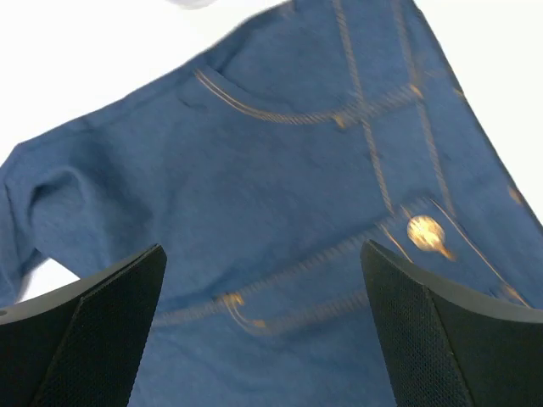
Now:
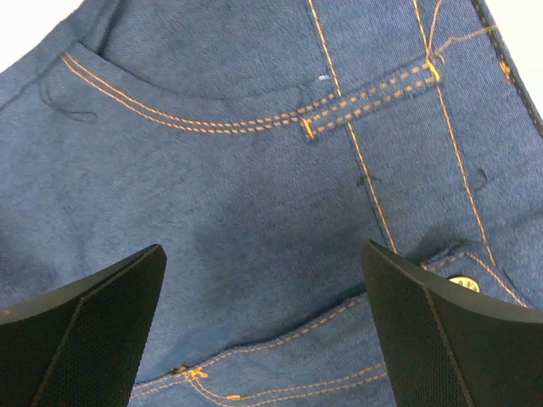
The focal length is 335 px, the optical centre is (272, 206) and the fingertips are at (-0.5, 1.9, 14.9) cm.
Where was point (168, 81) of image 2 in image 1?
[258, 90]
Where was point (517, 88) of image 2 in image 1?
[468, 106]
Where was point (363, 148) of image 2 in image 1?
[373, 136]
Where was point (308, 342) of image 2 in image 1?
[323, 269]
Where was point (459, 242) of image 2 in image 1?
[428, 196]
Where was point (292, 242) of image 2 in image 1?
[321, 192]
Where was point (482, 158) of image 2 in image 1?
[447, 147]
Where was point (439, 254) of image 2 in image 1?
[414, 201]
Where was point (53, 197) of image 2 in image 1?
[162, 161]
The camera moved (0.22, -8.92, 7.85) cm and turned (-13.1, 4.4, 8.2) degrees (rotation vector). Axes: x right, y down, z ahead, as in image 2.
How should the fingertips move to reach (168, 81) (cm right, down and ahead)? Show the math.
Same point in image 1: (258, 90)
Lens distortion: small
Without the rotation = (258, 90) rotated by (13.1, -4.4, -8.2) degrees = (204, 0)
Shift in y = 0 - 81 = -81 px
Pixels from centre = 0 - 206 = -206 px
Depth = (focal length * move down - pixels from centre * move ahead) / shift = (335 * (-8.92) - (-206) * 7.85) / (-81) = (-2988.2 - (-1617.1)) / (-81) = -1371.1 / (-81) = 16.9 cm
Right of the camera = (x - centre x) * depth / focal length = (168 - 272) * 16.9 / 335 = -5.2 cm
Down from the camera = (y - centre y) * depth / focal length = (81 - 206) * 16.9 / 335 = -6.3 cm
Offset = (right, down, depth) - fingertips = (-5.2, -6.3, 16.9) - (-0.5, 1.9, 14.9) = (-4.7, -8.2, 2.0) cm
If I closed now, would that point be between the fingertips? no
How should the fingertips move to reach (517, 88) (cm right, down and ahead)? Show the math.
Same point in image 1: (468, 106)
Lens distortion: small
Without the rotation = (468, 106) rotated by (13.1, -4.4, -8.2) degrees = (431, -7)
Shift in y = -7 - 88 = -95 px
Pixels from centre = -7 - 206 = -213 px
Depth = (focal length * move down - pixels from centre * move ahead) / shift = (335 * (-8.92) - (-213) * 7.85) / (-95) = (-2988.2 - (-1672.05)) / (-95) = -1316.15 / (-95) = 13.9 cm
Right of the camera: about 10.3 cm
Down from the camera: about -5.0 cm
Offset = (right, down, depth) - fingertips = (10.3, -5.0, 13.9) - (-0.5, 1.9, 14.9) = (10.8, -6.9, -1.0) cm
If I closed now, would that point be between the fingertips? no
